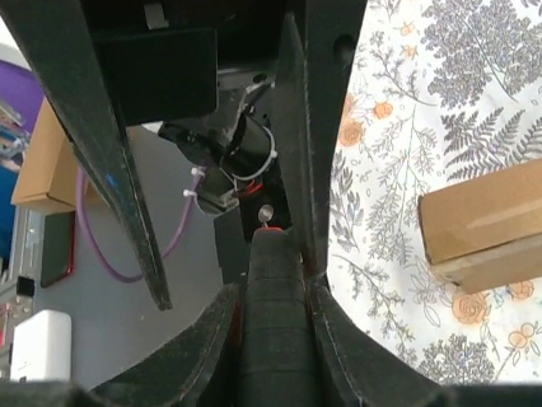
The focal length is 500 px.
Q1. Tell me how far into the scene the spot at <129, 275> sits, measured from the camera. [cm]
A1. 65.2 centimetres

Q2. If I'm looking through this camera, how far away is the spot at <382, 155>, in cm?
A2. 48.4 centimetres

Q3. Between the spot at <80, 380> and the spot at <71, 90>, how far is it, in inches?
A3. 23.3 inches

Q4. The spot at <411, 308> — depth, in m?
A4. 0.410 metres

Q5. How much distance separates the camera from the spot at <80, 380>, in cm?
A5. 63.6 centimetres

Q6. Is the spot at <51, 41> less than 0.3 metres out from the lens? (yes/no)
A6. Yes

